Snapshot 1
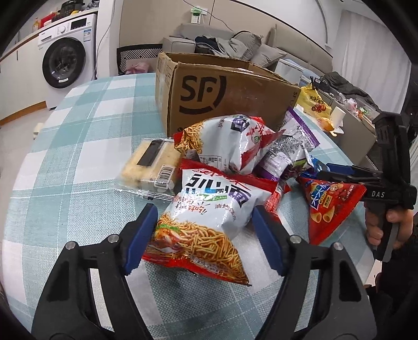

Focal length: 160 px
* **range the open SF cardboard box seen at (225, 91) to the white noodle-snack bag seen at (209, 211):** 17.8 centimeters
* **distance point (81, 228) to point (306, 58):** 398.9 centimeters
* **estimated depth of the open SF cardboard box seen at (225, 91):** 21.7 centimeters
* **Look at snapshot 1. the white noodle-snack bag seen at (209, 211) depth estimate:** 10.7 centimeters
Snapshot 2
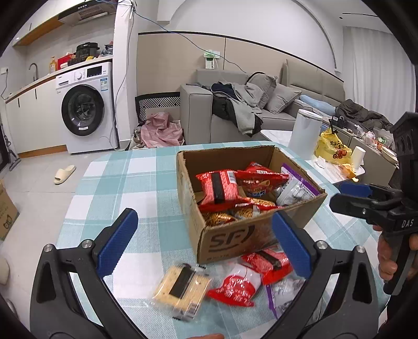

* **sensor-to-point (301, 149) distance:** 87.7 centimeters
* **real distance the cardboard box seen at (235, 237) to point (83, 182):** 47.5 centimeters
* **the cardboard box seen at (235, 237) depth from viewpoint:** 20.8 centimeters
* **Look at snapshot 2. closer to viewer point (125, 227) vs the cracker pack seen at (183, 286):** point (125, 227)
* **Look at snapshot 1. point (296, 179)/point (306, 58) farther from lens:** point (306, 58)
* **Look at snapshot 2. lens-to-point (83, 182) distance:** 40.2 centimeters
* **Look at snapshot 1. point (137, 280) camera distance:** 11.6 centimeters
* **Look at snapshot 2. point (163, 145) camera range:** 174.1 centimeters
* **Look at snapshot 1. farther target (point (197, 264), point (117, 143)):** point (117, 143)
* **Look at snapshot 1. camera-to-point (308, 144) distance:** 21.7 centimeters
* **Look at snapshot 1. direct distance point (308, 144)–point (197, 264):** 23.1 centimeters
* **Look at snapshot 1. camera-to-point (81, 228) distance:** 13.7 centimeters
